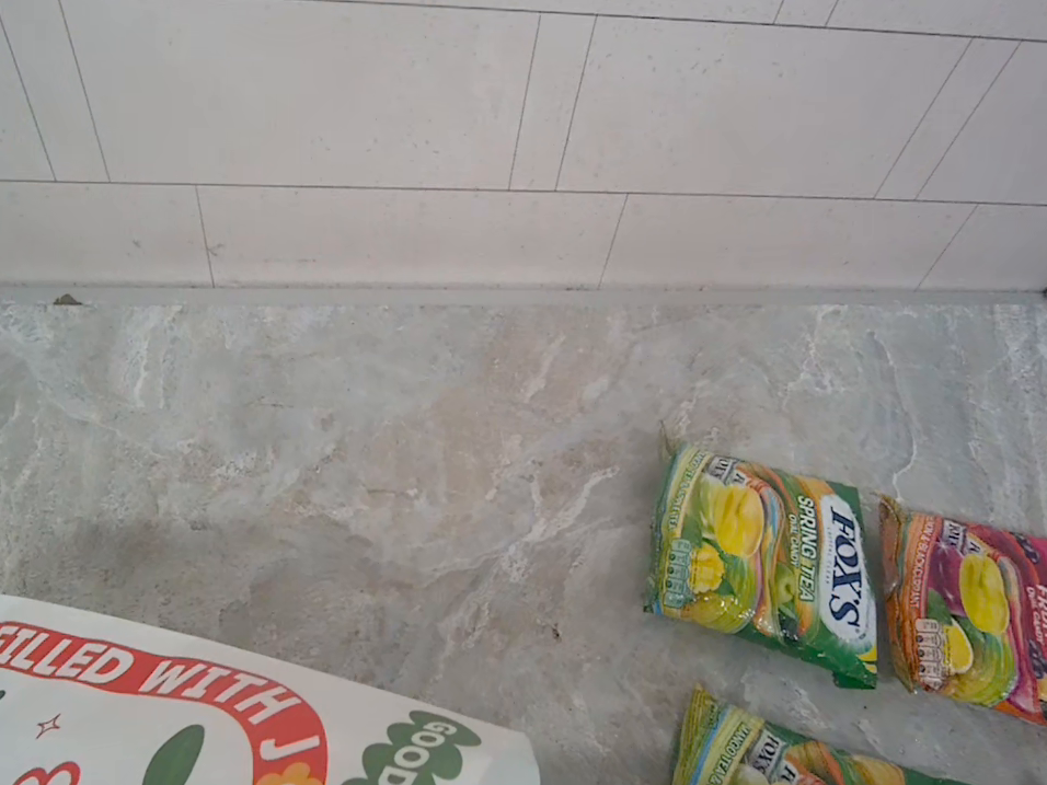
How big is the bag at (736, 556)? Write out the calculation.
Physical span ≈ 14.6 cm
Edges: (653, 534), (874, 594)
Span in the image = sqrt((874 - 653)^2 + (594 - 534)^2) = 229 px
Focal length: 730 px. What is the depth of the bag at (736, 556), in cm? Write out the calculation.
Depth = focal length * physical span / span in the image = 730 * 14.6 / 229 = 46.5 cm
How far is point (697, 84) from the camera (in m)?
0.52
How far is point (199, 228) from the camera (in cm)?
56.7
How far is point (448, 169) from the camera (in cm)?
55.1
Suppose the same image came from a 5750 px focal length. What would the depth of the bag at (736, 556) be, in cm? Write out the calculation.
Depth = focal length * physical span / span in the image = 5750 * 14.6 / 229 = 366.6 cm
